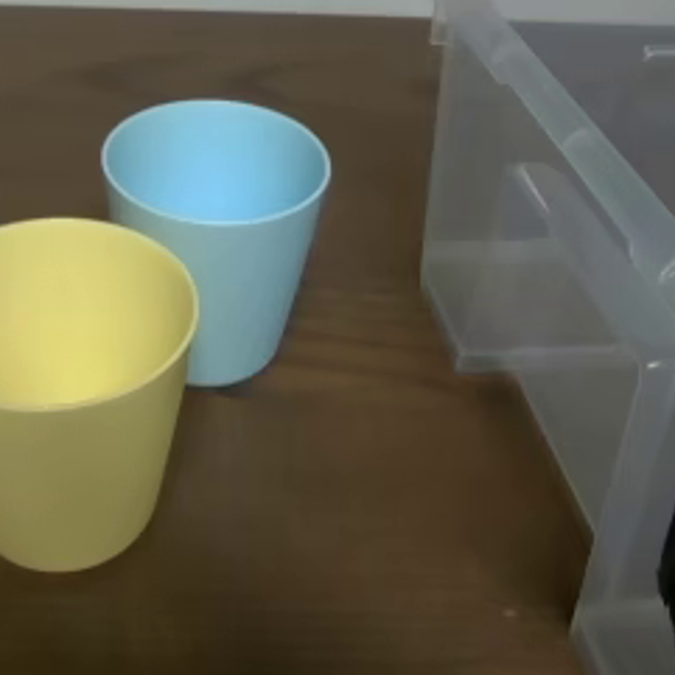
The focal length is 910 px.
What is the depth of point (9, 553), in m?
0.268
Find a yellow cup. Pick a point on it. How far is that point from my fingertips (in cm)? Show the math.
Where the fingertips would meet: at (204, 531), depth ≈ 9.5 cm
Yellow cup: at (49, 315), depth ≈ 28.0 cm
Ahead = object depth − fingertip depth = 28.0 − 9.5 = 18.5 cm
Right of the fingertips ≈ -5.0 cm
Down from the fingertips ≈ -0.1 cm
Total distance = √(ahead² + right² + down²) = √(18.5² + (-5.0)² + (-0.1)²) = 19.2 cm
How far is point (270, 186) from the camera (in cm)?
33.5
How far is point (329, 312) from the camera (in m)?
0.371
